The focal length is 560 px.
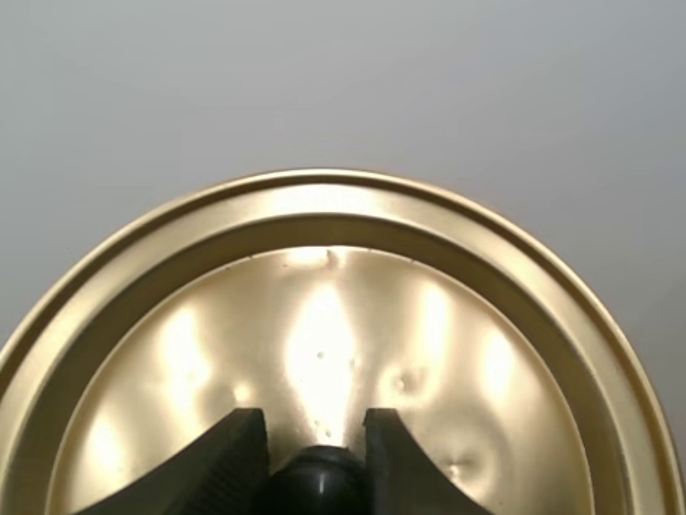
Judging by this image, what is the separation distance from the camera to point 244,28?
0.415 metres

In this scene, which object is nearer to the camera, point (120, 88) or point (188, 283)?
point (188, 283)

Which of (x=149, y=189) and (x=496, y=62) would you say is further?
(x=149, y=189)

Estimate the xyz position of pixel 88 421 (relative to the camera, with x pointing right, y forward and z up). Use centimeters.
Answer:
(-6.5, 14.5, -4.2)

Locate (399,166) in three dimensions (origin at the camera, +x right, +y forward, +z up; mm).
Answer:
(46, 448, 71)

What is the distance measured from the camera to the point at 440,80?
0.423m

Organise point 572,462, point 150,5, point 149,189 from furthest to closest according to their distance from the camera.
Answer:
point 149,189, point 150,5, point 572,462

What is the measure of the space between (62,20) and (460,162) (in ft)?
1.006

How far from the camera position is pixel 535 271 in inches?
5.57

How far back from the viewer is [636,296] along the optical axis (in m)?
0.475

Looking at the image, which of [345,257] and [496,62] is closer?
[345,257]

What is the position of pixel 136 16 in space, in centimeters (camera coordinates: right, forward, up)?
(-14.6, 41.4, 17.0)

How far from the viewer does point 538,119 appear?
0.430 metres

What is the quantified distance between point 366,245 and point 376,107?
0.301 metres

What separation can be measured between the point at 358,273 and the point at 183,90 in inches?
13.04

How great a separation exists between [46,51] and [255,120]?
15.5cm

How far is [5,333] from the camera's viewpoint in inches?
20.27

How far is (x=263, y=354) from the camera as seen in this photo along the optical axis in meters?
0.145

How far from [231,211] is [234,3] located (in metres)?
0.311

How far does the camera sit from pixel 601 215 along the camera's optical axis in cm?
45.4

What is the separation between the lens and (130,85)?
1.415 ft

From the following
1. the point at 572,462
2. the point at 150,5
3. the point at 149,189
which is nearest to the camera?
the point at 572,462

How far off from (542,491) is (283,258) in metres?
0.089
